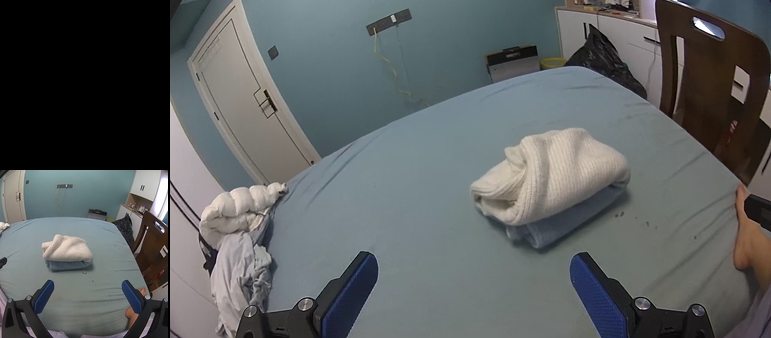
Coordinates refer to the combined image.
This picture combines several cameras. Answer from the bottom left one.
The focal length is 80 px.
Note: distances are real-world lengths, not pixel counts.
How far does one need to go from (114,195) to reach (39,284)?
210.6 cm

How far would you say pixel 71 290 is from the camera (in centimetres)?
39.3

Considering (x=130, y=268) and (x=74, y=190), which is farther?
(x=74, y=190)

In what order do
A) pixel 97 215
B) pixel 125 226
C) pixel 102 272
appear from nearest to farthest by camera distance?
pixel 102 272
pixel 125 226
pixel 97 215

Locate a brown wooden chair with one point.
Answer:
(157, 247)

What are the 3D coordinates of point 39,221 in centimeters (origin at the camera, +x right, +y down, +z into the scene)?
(-58.1, -42.7, 86.3)

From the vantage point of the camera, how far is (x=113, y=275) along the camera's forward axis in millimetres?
487

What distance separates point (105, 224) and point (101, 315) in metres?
1.009

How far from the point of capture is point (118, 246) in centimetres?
71.2

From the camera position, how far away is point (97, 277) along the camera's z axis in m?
0.467

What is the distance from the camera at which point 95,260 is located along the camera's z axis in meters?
0.551

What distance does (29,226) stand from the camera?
76.8 centimetres

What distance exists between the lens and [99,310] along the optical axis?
331mm

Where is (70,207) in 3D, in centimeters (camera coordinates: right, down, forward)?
(-33.0, -110.5, 163.8)

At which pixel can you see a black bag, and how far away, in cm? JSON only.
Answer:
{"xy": [125, 224], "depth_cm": 122.5}

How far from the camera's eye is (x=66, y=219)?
0.956 m

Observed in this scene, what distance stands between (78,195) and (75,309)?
1942 mm

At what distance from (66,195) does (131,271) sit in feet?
6.141

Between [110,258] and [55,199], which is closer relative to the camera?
[110,258]
